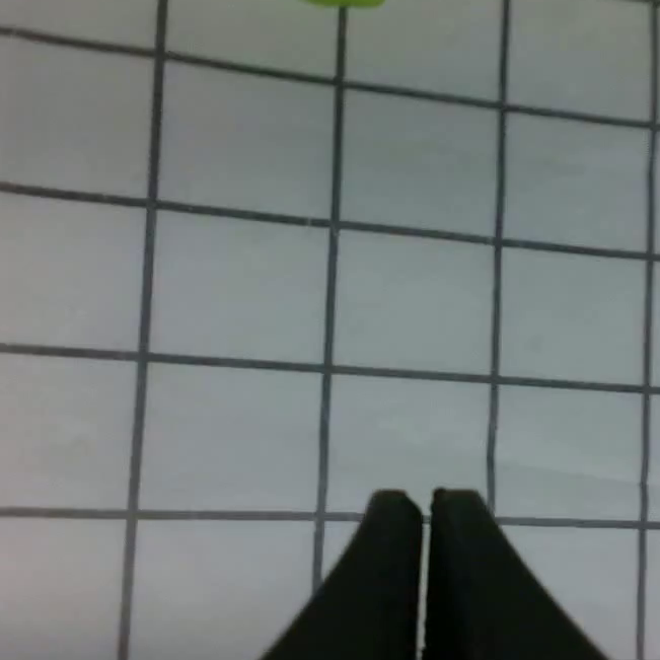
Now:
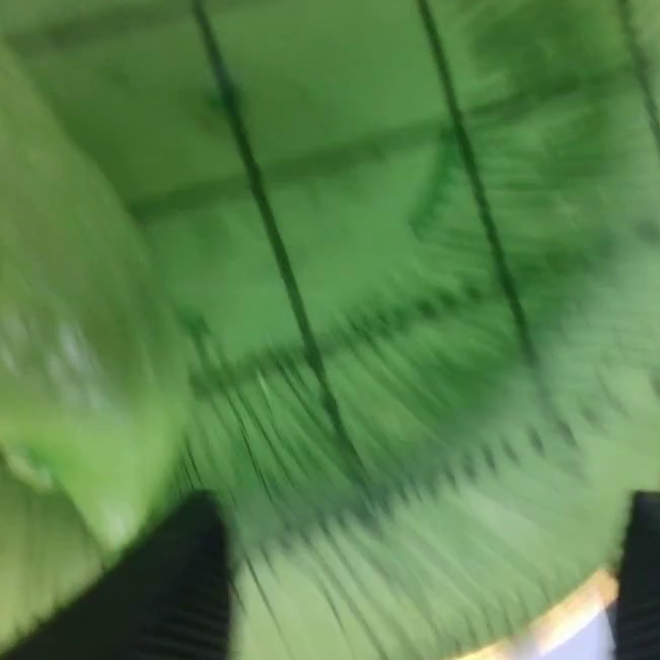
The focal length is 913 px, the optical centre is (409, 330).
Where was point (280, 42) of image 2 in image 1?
out of view
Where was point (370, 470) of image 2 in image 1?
out of view
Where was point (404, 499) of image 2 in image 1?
out of view
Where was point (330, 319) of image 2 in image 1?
out of view
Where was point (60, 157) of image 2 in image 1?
out of view
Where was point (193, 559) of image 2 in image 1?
on the gripper
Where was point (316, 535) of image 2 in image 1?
out of view
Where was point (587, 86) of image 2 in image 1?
out of view
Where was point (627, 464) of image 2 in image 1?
out of view
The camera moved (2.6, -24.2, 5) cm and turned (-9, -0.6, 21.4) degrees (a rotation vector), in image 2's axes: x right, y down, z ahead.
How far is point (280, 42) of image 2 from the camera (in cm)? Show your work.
Same point in image 1: out of view, so can't triangulate
Depth by eye ≈ 19.5 cm
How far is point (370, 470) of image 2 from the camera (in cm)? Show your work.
Same point in image 1: out of view, so can't triangulate
Depth by eye ≈ 20.0 cm
